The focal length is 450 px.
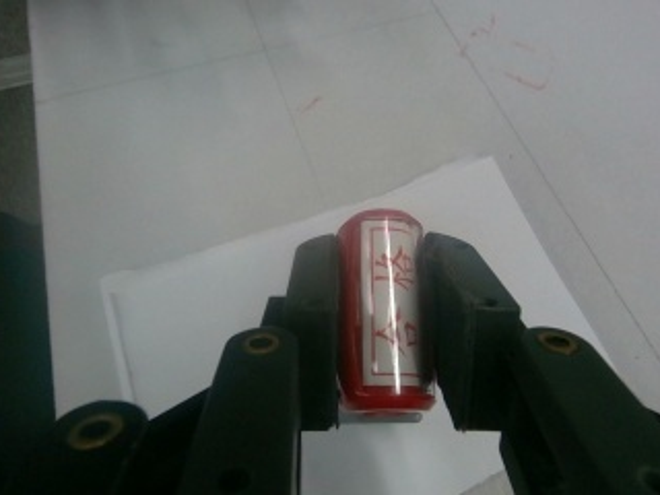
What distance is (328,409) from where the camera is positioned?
7.7 centimetres

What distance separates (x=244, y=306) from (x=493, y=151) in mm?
123

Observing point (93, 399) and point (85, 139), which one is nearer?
point (93, 399)

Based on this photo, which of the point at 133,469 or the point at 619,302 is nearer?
the point at 133,469

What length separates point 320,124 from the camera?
0.649 feet

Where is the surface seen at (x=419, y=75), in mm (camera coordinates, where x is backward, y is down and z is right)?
(-210, -81, 42)

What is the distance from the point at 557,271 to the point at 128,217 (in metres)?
0.167

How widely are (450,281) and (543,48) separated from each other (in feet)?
0.631

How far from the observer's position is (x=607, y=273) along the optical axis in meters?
0.166

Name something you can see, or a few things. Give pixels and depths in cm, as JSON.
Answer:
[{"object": "red stamp", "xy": [386, 310], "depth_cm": 8.7}]

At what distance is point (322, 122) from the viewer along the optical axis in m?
0.198

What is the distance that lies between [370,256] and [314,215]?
0.290ft

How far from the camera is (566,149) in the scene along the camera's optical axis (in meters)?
0.192

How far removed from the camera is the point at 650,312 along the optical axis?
160 mm

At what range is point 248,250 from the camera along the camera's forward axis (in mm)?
169

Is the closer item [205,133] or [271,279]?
[271,279]

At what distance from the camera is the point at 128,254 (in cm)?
17.0

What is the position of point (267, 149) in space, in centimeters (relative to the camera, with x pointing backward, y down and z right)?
(-19.1, -4.2, -2.7)
